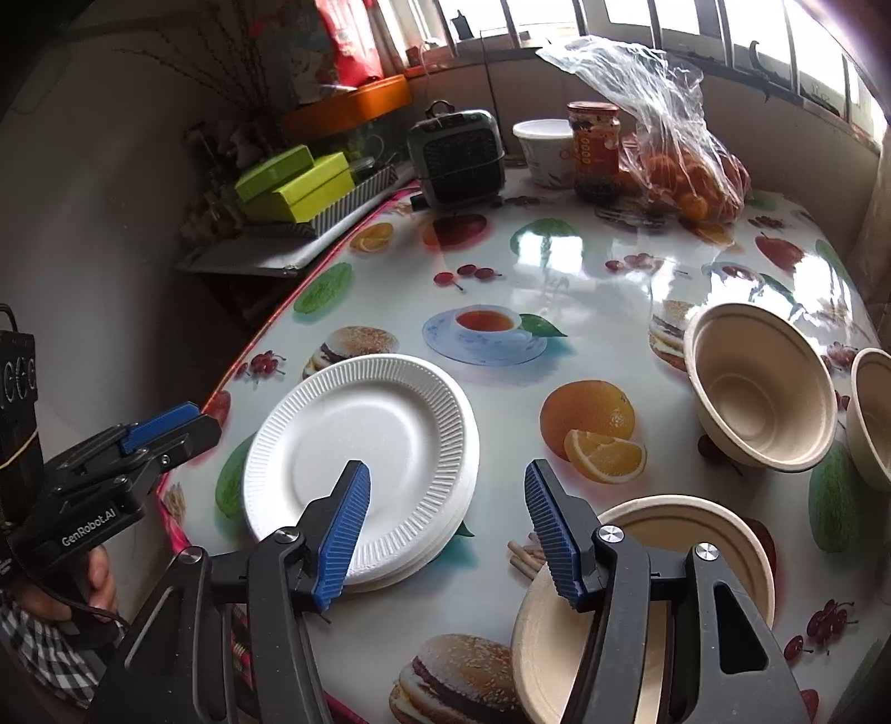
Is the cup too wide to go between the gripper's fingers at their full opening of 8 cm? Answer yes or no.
No.
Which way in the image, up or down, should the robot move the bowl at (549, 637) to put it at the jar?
Up.
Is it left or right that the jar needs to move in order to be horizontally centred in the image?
Left.
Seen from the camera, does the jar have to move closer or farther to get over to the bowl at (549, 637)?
Closer.
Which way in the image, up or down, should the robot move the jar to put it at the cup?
Down.
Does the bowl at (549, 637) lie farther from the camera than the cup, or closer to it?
Closer.
